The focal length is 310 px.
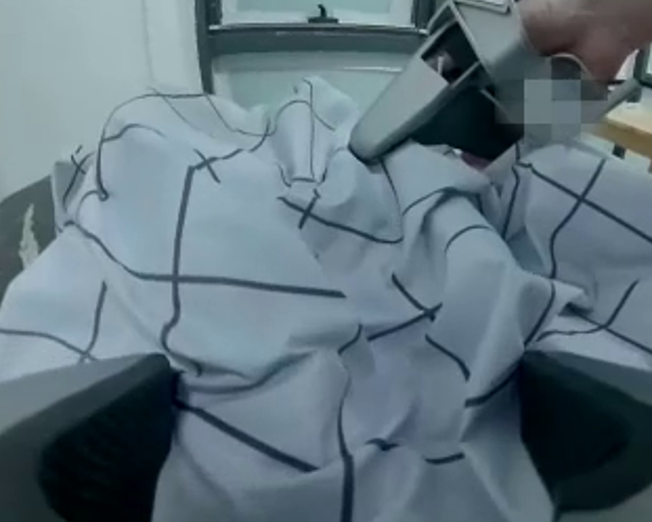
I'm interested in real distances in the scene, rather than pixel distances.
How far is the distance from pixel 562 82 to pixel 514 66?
3.0 centimetres

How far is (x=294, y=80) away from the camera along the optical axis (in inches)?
42.63

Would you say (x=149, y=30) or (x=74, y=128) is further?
(x=74, y=128)

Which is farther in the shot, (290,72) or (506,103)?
(290,72)

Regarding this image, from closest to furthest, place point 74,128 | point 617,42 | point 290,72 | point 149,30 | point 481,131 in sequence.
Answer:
1. point 617,42
2. point 481,131
3. point 149,30
4. point 74,128
5. point 290,72

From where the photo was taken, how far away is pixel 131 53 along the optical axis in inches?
26.15

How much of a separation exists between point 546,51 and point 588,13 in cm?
3.4

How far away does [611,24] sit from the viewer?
0.101m

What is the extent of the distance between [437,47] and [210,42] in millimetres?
1082

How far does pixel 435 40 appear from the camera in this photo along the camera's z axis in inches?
5.90

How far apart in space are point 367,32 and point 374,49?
0.072 metres

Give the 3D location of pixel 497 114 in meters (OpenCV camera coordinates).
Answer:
(0.121, -0.101, 0.187)

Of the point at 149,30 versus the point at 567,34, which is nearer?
the point at 567,34

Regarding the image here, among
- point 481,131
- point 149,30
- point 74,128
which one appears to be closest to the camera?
point 481,131

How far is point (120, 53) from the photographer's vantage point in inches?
25.89

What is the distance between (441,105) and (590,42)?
0.095m

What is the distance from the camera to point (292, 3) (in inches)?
35.93

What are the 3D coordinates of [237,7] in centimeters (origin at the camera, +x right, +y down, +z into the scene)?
(-33.8, -88.7, 89.1)

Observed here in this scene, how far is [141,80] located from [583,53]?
0.962m

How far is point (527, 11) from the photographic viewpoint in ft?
0.372

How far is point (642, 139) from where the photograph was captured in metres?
0.545

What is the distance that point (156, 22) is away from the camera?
62.8 centimetres

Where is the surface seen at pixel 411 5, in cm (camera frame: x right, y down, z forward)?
(33.2, -101.2, 97.3)
